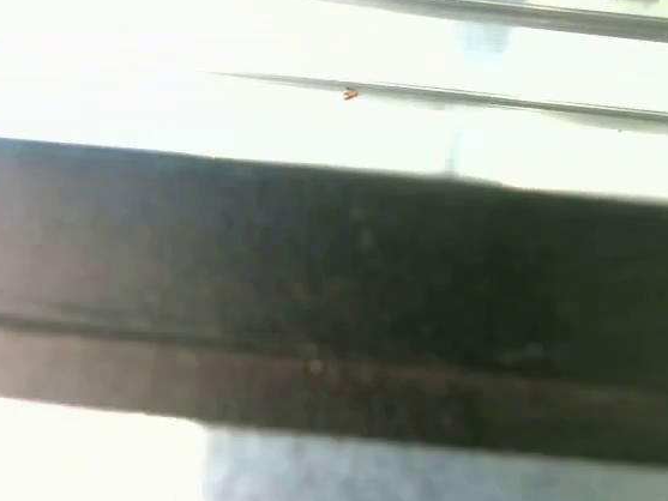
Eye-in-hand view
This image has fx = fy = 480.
> Compute the depth of the surface at column 501, row 138 in camera coordinates.
1: 203mm
2: 368mm
1
> Distance from the surface at column 347, row 90 to the surface at column 501, row 138?
1: 18mm
2: 68mm
3: 35mm
4: 9mm
2
> Checking: how far is the surface at column 499, row 95 from the surface at column 238, row 71?
1: 76mm
2: 110mm
2
> Need depth of the surface at column 537, row 8 from the camera.
1: 205mm
2: 399mm
1
> How far away from the viewer does the surface at column 615, row 28 sit?
1: 93mm
2: 205mm
3: 42mm
2
